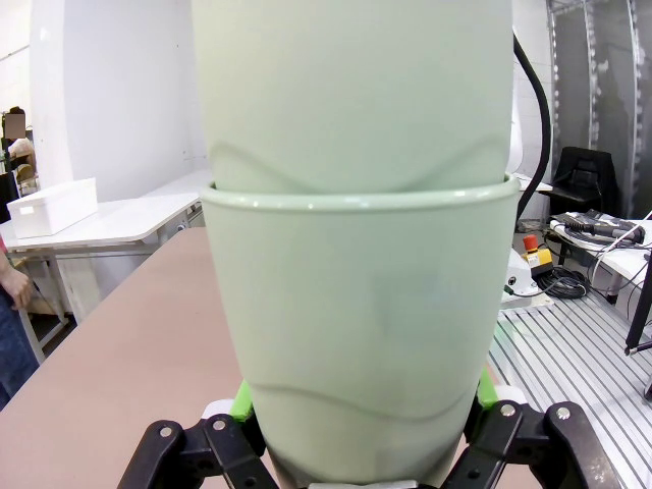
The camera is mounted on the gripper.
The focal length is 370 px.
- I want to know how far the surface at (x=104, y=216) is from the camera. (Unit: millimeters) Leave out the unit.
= 1250
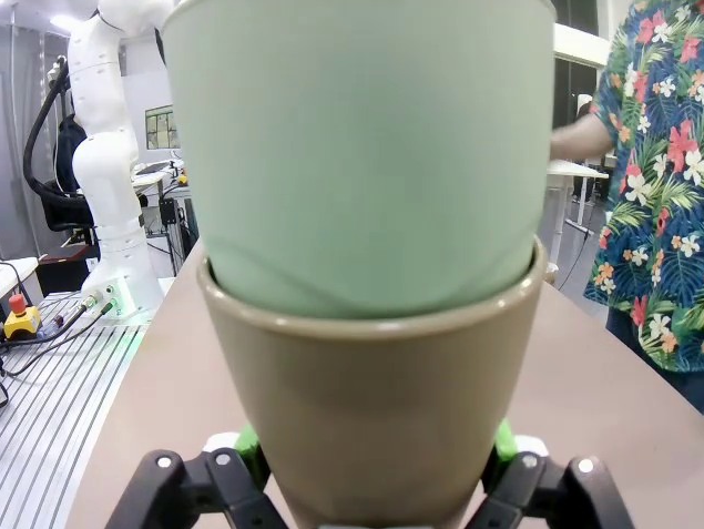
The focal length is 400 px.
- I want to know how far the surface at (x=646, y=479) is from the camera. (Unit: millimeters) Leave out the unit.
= 232
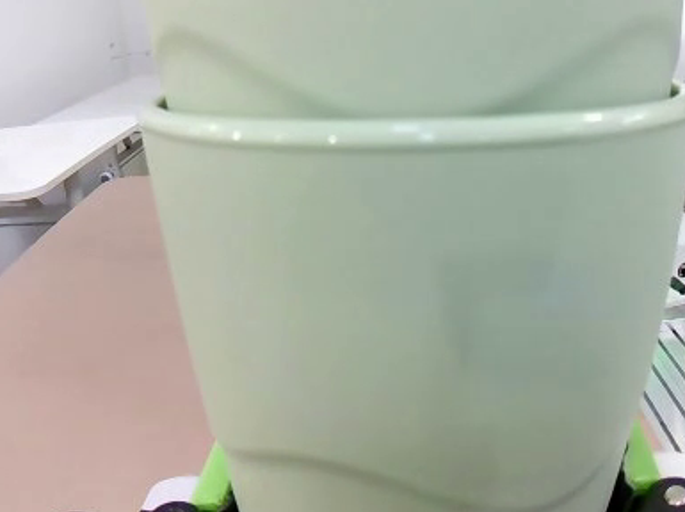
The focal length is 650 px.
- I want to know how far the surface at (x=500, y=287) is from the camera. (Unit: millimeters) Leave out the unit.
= 67
